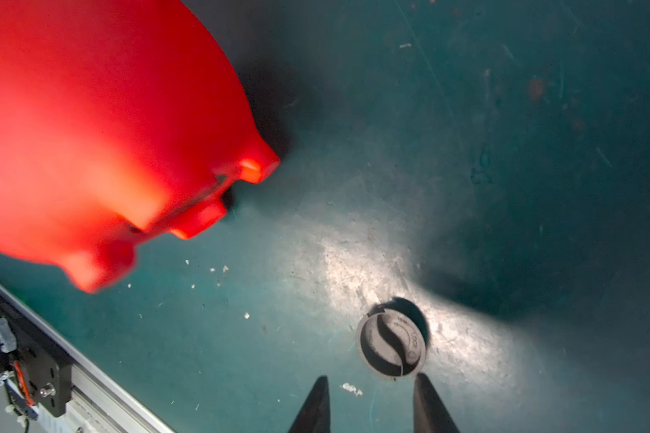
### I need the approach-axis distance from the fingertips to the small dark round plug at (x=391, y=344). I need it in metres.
0.045 m

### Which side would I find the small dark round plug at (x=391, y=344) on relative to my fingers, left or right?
Right

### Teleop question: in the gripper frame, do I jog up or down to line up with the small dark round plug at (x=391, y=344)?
Down

